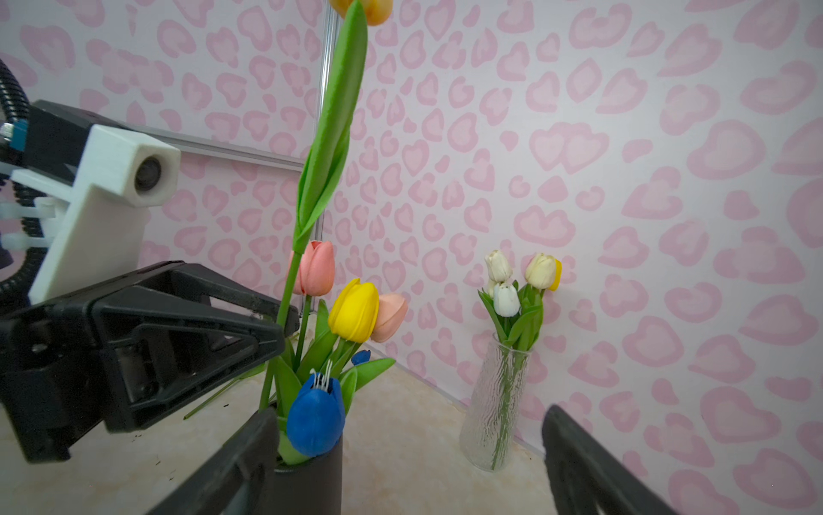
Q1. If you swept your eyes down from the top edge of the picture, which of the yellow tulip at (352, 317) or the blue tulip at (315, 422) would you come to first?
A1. The yellow tulip

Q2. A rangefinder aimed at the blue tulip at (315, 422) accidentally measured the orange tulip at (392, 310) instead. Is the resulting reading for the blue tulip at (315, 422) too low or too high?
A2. Too high

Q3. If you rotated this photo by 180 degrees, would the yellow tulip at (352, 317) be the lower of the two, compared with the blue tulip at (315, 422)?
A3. Yes

